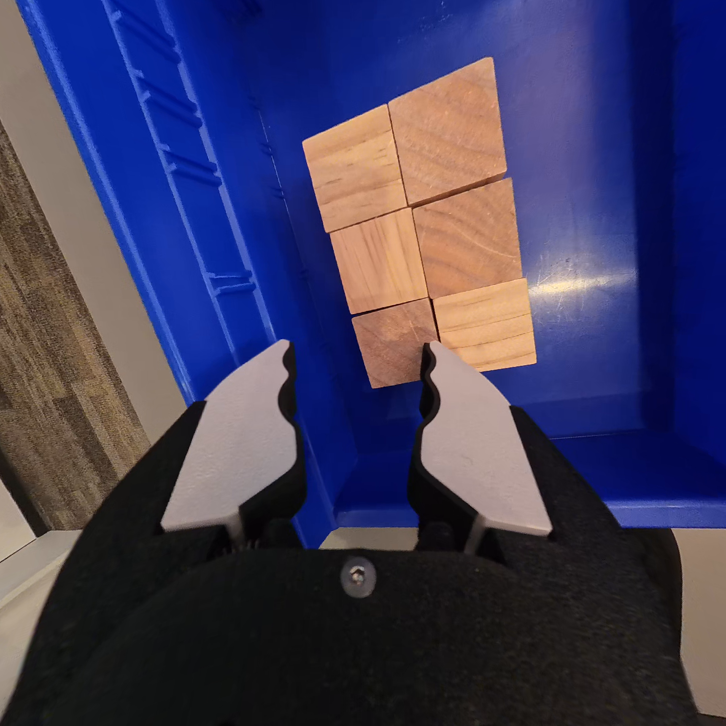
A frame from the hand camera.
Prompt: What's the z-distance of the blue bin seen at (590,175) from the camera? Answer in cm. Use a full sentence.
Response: The blue bin seen at (590,175) lies at roughly 14.2 centimeters from the camera.

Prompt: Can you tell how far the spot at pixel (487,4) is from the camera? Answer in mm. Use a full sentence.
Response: The spot at pixel (487,4) sits 133 millimeters from the camera.

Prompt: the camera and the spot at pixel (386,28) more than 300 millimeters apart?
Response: Nope.

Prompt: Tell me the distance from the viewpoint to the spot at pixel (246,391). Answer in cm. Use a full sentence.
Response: The spot at pixel (246,391) lies at roughly 9.5 centimeters from the camera.

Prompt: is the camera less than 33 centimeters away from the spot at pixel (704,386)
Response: Yep.

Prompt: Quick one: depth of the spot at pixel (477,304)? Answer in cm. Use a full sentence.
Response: Measured from the camera, the spot at pixel (477,304) is 13.4 centimeters away.

